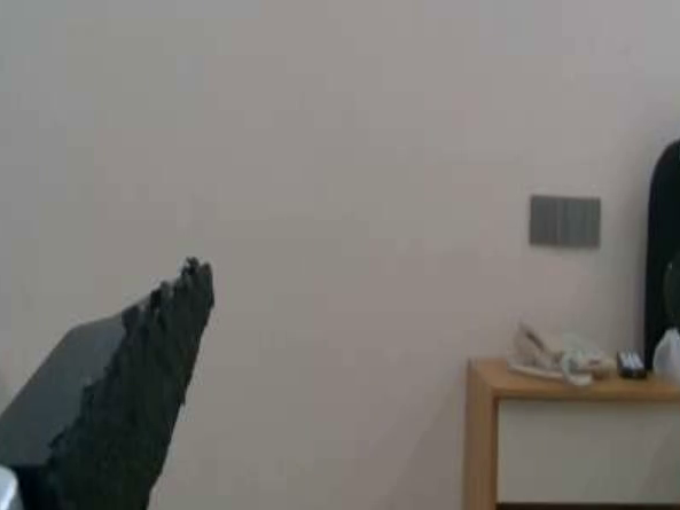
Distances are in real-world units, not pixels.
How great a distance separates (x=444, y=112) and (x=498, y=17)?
0.695 ft

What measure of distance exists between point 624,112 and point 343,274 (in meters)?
0.737

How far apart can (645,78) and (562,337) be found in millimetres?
520

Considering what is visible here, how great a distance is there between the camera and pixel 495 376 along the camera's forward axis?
1116 mm

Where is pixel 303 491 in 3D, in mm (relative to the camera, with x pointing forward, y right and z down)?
(1350, -85, 428)

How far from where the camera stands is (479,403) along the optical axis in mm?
1125

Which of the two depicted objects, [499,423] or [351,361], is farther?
[351,361]

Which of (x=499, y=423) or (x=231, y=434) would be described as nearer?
(x=499, y=423)

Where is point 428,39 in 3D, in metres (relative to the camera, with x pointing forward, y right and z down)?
(1.323, 0.212, -0.383)

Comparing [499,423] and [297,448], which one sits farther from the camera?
[297,448]

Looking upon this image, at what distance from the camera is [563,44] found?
1.299 metres

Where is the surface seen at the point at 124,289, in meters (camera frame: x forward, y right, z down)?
(1.372, -0.502, 0.062)

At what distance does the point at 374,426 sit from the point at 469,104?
0.623 metres

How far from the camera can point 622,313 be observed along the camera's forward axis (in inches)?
50.96

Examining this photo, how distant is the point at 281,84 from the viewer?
4.422ft

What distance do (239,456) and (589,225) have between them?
94.4 centimetres

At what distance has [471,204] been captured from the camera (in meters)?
1.320

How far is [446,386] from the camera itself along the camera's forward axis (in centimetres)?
132.6

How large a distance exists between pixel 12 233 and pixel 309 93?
2.425ft

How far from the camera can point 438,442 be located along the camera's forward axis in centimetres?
132.8

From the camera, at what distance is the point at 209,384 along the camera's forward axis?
1.362m
